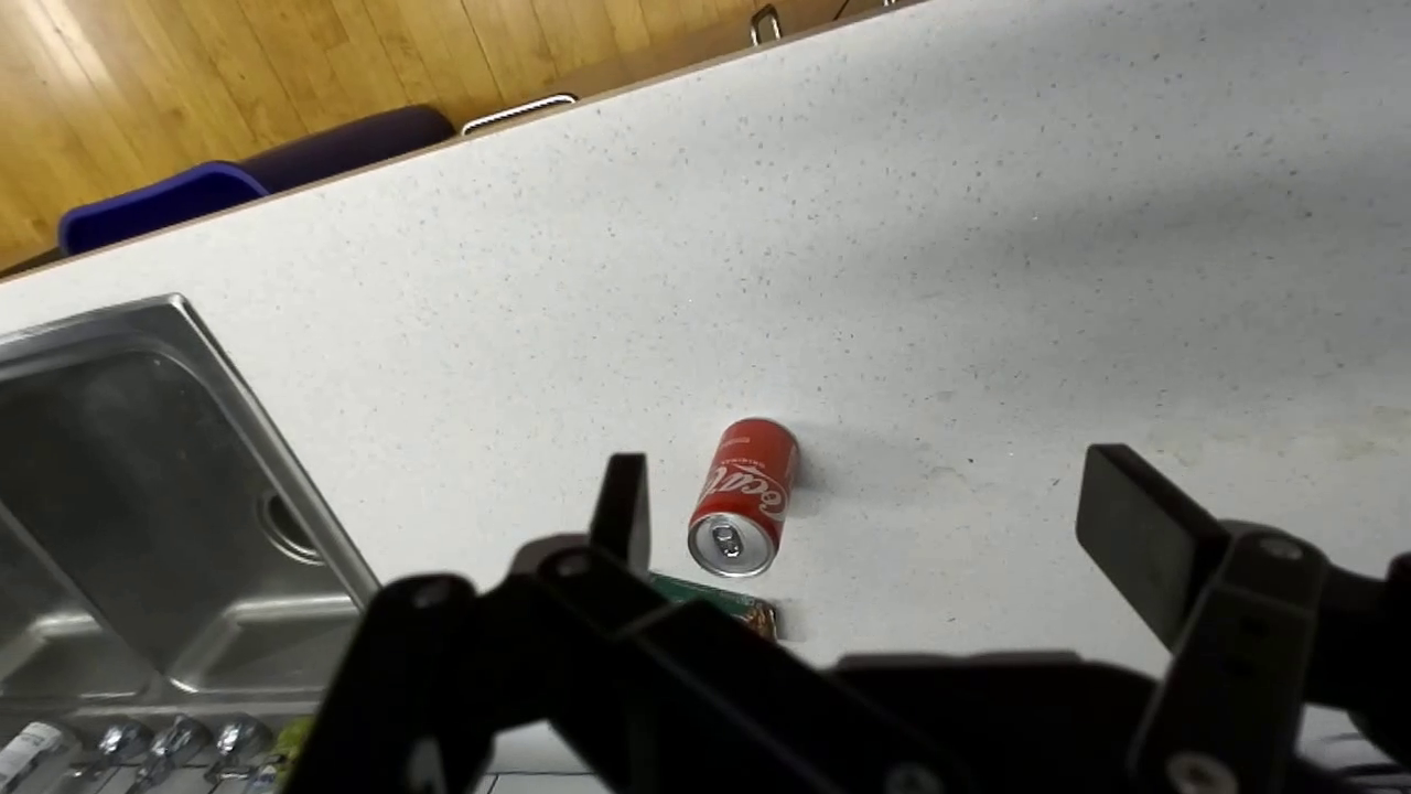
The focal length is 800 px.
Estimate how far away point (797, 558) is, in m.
0.621
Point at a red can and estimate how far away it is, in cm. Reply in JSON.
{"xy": [736, 519], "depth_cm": 48.1}
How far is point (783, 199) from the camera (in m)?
0.474
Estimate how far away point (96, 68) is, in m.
1.569
